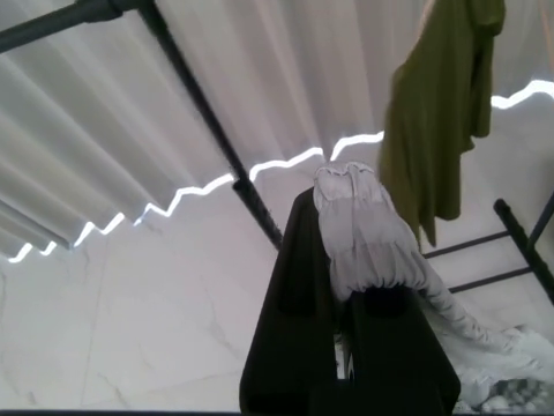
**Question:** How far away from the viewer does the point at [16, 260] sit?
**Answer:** Approx. 187.6 cm.

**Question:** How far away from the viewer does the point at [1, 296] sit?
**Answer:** Approx. 178.4 cm.

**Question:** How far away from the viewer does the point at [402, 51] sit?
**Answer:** Approx. 130.9 cm.

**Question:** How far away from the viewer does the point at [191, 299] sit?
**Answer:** Approx. 148.3 cm.

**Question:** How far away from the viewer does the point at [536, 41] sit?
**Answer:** Approx. 134.5 cm.

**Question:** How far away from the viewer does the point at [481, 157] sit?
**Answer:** Approx. 144.3 cm.

